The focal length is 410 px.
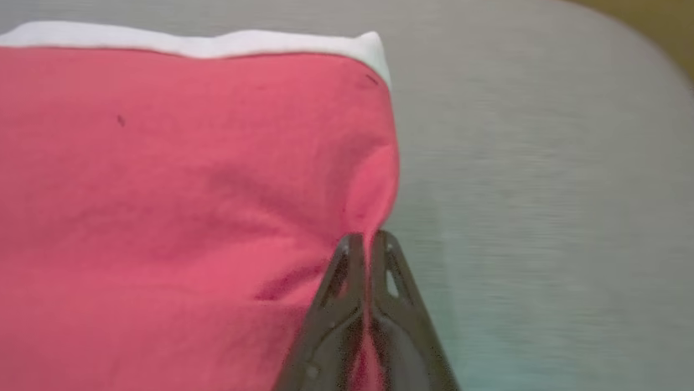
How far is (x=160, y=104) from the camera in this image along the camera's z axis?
0.173 m

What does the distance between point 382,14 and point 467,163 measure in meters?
0.113

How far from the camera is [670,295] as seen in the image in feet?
0.608

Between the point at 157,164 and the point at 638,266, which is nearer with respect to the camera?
the point at 157,164

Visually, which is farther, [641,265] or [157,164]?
[641,265]

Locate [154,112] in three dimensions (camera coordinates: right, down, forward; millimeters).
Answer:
(-78, -34, 172)

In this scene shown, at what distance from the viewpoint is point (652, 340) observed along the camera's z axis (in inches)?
6.82

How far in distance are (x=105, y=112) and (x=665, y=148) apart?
11.45 inches

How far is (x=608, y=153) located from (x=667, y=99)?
3.20 inches

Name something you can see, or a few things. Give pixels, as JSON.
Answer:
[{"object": "garment", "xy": [76, 213]}]

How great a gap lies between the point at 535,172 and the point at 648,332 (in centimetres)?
8.9

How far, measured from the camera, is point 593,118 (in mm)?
236

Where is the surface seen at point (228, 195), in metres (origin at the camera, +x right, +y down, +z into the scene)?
(-0.043, 0.000, 0.152)

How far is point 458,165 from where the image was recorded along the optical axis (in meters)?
0.204

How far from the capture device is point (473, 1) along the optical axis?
28.0 cm

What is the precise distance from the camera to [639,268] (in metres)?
0.191

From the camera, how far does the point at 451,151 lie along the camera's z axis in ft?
0.682

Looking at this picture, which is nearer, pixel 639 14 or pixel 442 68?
pixel 442 68
